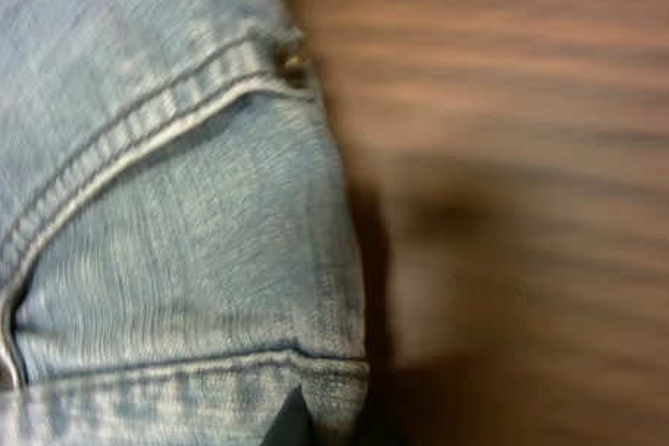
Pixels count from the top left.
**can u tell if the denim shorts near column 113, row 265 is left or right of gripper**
That's left.

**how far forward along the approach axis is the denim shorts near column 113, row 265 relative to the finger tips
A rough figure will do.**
That'd be 3cm.

